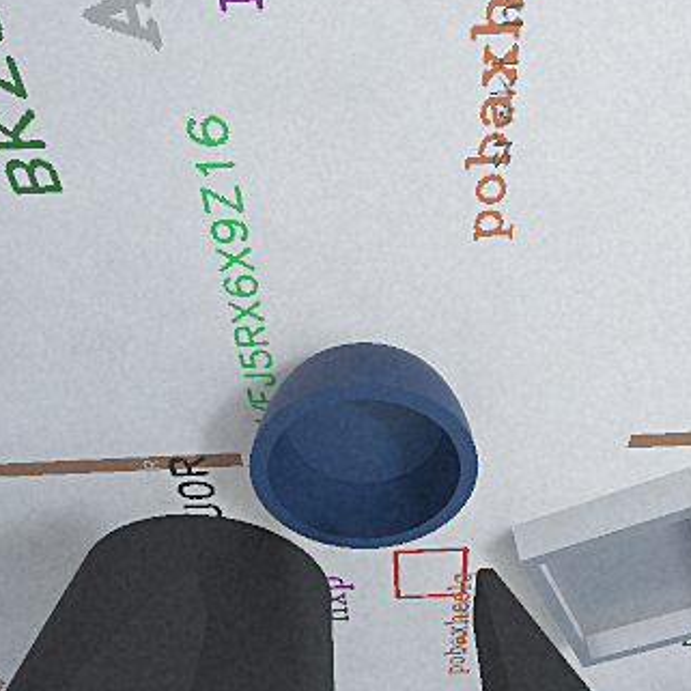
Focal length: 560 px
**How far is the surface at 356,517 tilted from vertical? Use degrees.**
4

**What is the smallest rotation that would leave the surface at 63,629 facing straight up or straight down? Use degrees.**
85

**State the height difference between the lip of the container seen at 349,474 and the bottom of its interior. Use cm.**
2.1

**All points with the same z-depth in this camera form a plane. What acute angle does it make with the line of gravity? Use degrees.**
59

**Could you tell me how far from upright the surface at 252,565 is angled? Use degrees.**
5

